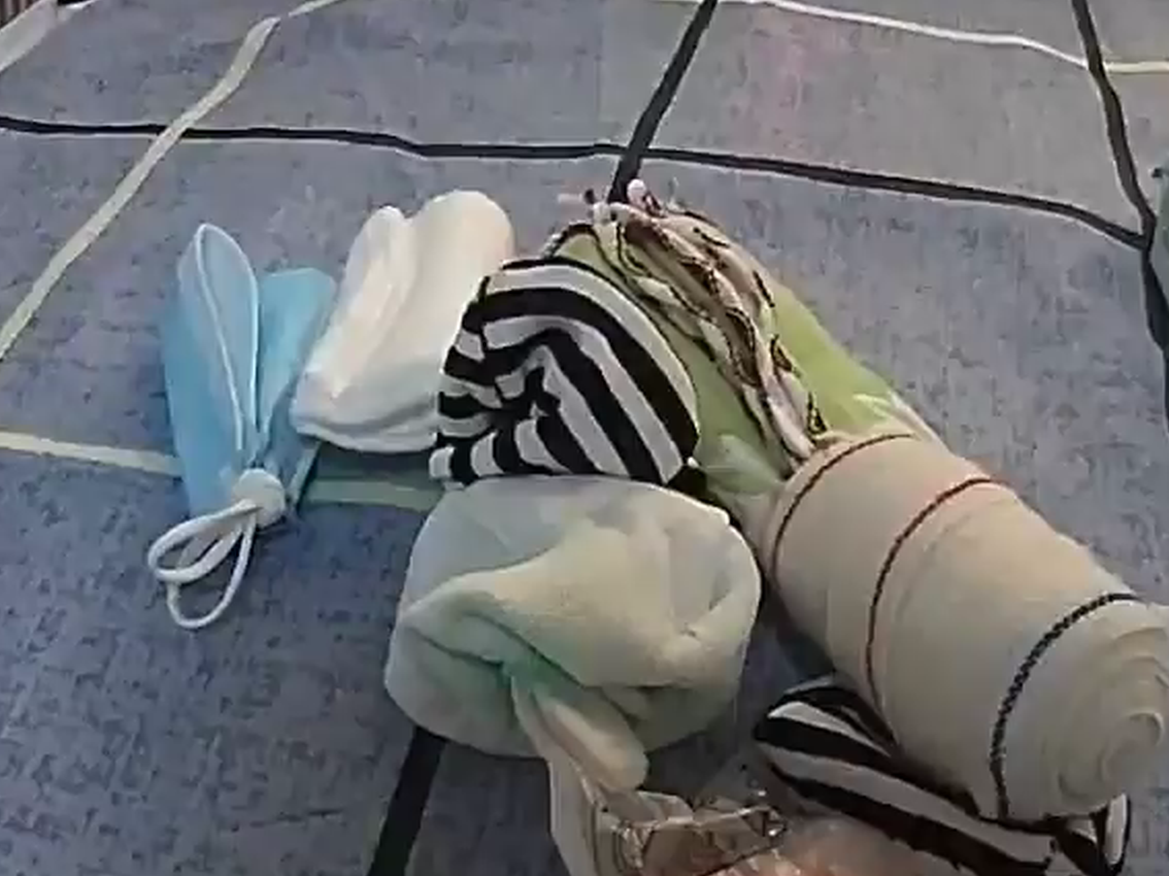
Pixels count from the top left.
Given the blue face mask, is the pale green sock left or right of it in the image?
right
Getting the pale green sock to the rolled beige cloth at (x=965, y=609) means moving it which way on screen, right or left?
right
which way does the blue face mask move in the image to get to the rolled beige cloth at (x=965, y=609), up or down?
down
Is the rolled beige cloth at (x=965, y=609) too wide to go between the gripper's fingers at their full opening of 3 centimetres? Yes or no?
yes
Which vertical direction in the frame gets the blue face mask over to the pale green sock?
down
